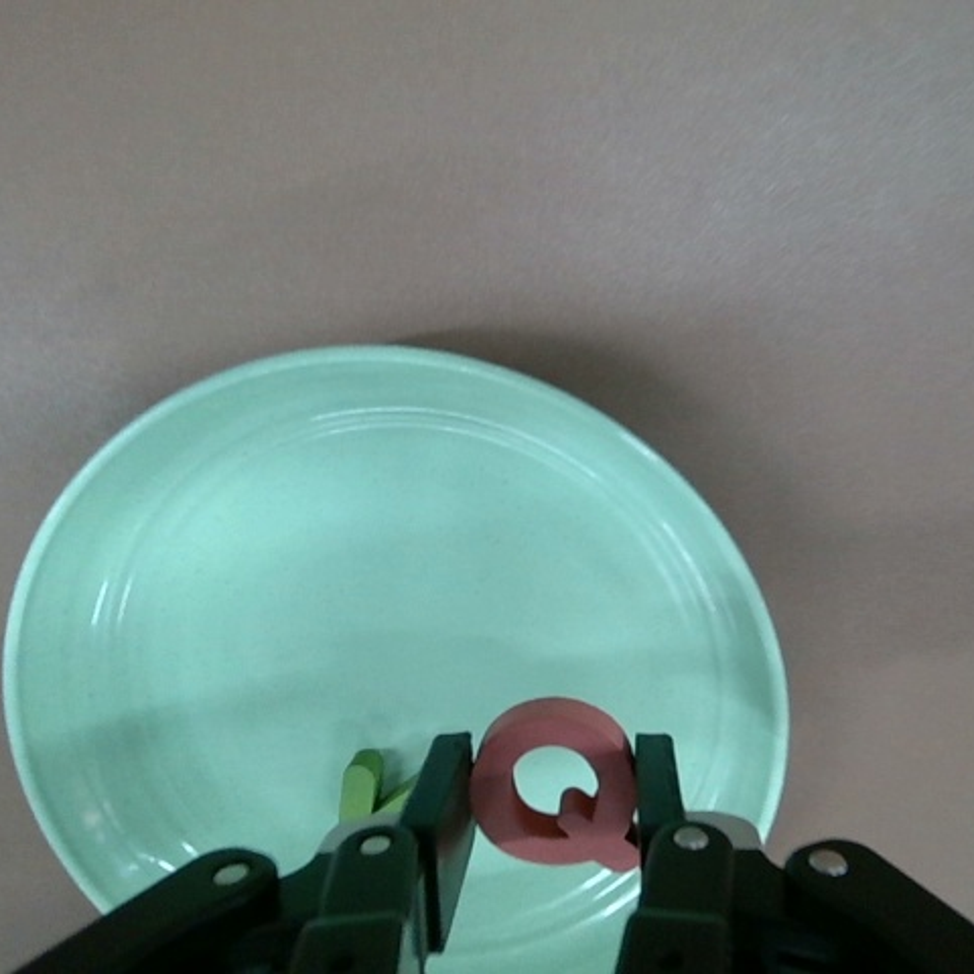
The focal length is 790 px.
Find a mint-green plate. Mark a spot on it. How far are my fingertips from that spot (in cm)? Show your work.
Where the fingertips would meet: pixel (551, 776), depth ≈ 16.4 cm
Mint-green plate: pixel (339, 552), depth ≈ 21.1 cm
Forward = object depth - fingertip depth = 21.1 - 16.4 = 4.7 cm
Right of the fingertips ≈ -6.0 cm
Down from the fingertips ≈ -4.3 cm
Straight-line distance = sqrt(forward^2 + right^2 + down^2) = sqrt(4.7^2 + (-6.0)^2 + (-4.3)^2) = 8.8 cm
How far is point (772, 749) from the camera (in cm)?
19.8
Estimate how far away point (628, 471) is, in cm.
19.1
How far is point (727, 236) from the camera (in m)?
0.193
